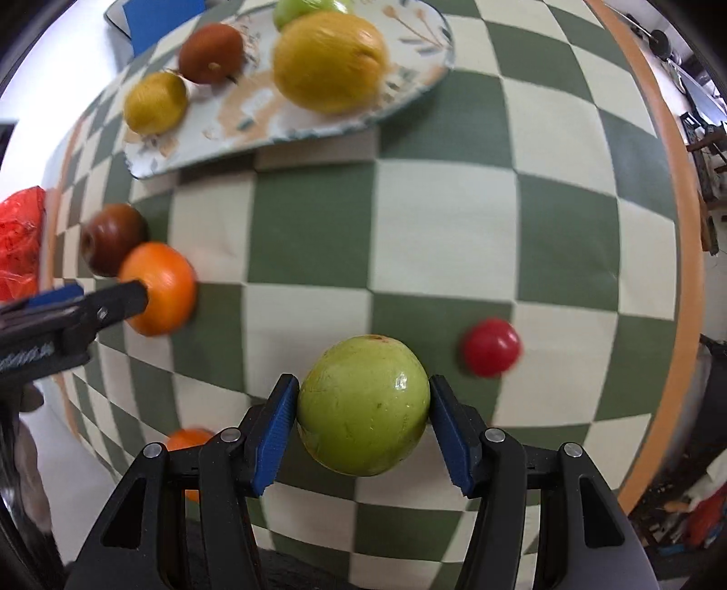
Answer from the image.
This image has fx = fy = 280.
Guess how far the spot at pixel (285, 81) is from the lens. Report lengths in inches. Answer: Somewhere near 3.8 in.
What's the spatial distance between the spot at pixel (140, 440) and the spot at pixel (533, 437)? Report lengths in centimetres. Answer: About 38.3 cm.
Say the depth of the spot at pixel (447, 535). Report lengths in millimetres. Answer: Roughly 159 mm from the viewpoint.
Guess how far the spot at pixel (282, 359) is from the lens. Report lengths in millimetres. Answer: About 168 mm.
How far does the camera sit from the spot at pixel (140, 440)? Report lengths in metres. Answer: Close to 0.222 m.
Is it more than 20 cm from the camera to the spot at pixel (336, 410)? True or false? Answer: false
